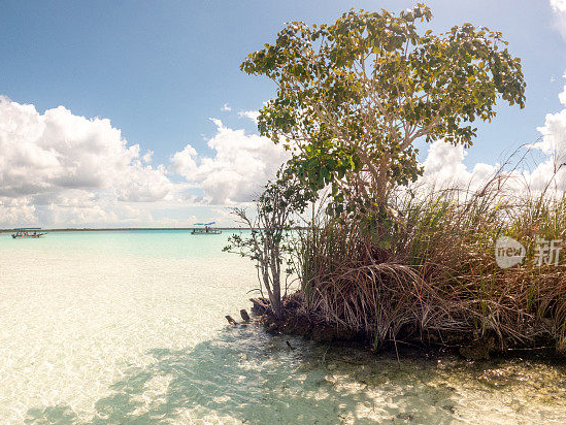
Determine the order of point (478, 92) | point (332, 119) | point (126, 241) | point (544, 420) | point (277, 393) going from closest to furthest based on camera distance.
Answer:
point (544, 420), point (277, 393), point (478, 92), point (332, 119), point (126, 241)

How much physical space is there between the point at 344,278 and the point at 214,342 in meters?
2.03

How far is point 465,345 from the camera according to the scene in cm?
415

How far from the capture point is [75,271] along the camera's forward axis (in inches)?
574

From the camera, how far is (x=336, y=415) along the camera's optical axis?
3020 millimetres

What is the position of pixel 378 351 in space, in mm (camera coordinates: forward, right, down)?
(4315, 1124, 1617)

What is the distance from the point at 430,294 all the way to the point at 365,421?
1842 millimetres

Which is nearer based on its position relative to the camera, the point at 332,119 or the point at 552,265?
the point at 552,265

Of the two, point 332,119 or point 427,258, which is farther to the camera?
point 332,119

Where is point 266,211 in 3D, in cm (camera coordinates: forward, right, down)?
(562, -22, 1)

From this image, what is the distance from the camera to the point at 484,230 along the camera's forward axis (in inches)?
176

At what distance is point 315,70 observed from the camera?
198 inches

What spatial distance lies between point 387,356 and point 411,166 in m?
2.41

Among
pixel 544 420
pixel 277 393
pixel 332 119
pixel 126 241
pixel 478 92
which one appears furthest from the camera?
pixel 126 241

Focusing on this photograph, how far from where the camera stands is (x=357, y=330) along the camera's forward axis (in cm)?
464

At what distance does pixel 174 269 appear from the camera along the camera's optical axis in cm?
1498

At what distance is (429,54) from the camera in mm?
4268

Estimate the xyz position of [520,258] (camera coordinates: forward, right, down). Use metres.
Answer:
(4.21, 2.71, 0.52)

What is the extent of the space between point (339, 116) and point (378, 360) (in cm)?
321

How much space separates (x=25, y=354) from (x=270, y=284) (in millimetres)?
3512

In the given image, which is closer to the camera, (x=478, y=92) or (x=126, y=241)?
(x=478, y=92)

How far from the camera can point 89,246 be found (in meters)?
37.6

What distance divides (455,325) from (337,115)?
3.07 meters
